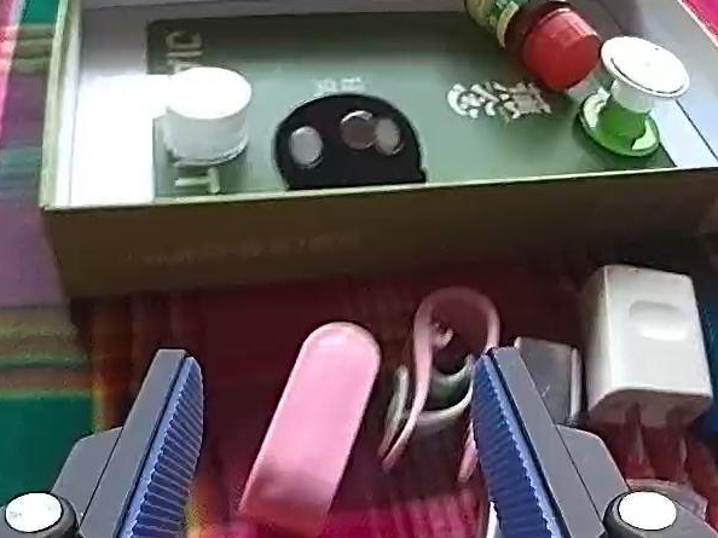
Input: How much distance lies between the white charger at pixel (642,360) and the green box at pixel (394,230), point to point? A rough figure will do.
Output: about 7 cm
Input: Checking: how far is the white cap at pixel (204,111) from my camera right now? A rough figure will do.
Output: about 22 cm
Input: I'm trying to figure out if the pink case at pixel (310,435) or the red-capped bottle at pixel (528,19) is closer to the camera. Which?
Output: the pink case
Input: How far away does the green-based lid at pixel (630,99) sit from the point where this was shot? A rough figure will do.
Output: about 25 cm
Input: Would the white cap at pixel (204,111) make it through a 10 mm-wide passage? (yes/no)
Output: no
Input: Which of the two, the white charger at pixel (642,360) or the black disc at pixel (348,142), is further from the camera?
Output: the black disc
